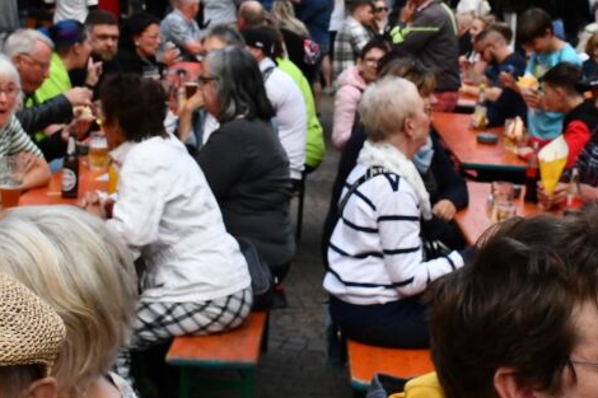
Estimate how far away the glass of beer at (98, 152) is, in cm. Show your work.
Edges: (94, 136), (101, 174)
Real span ≈ 20.3 cm
Apparent span = √((101 − 94)² + (174 − 136)²) = 39 px
Focal length ≈ 1340 px
Distance from the camera = focal length × real span ÷ apparent span = 1340 × 20.3 ÷ 39 = 697.5 cm
